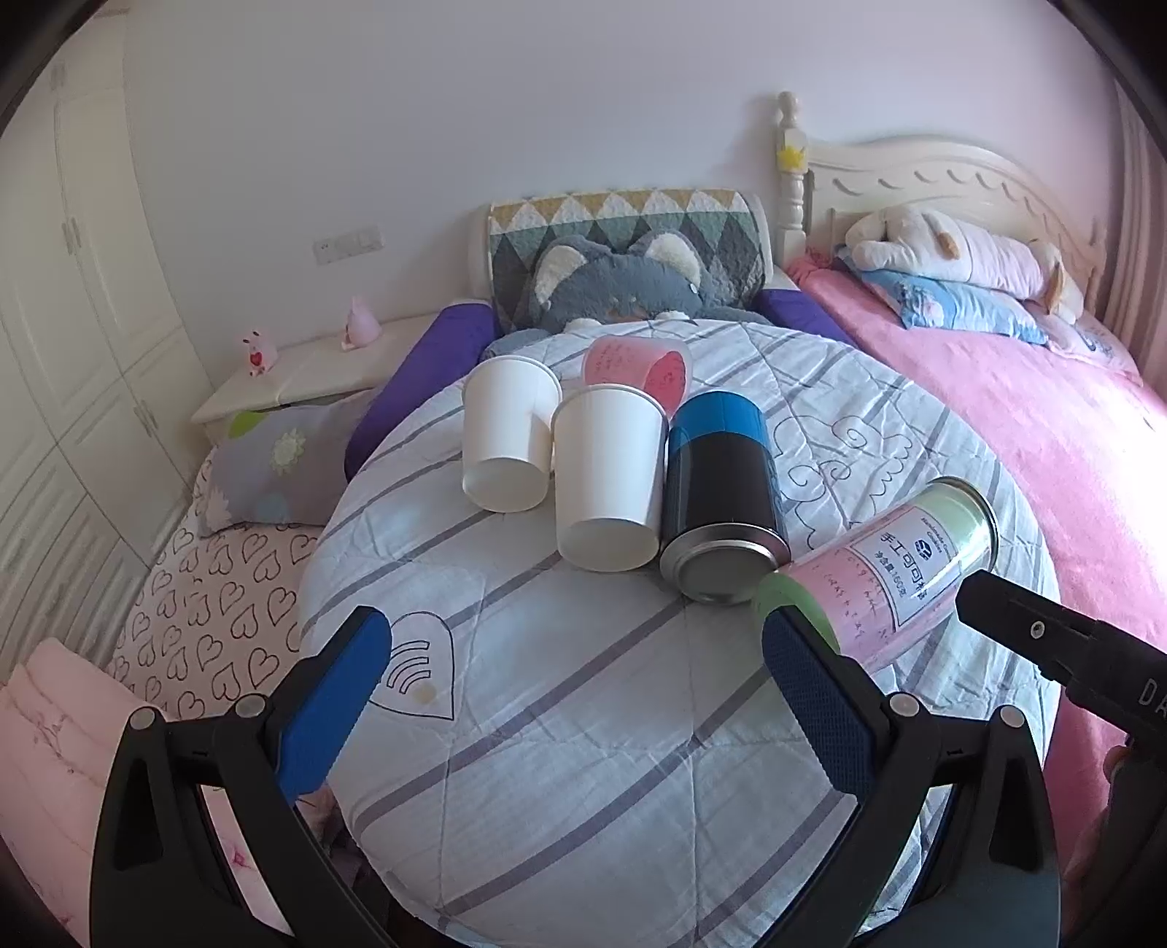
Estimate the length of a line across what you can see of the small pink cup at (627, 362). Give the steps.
Actual span ≈ 8.2 cm
Edges: (589, 349), (687, 383)
Span in pixels = √((687 − 589)² + (383 − 349)²) = 104 px
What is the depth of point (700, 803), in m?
0.14
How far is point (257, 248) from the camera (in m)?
1.10
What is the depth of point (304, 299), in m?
1.23
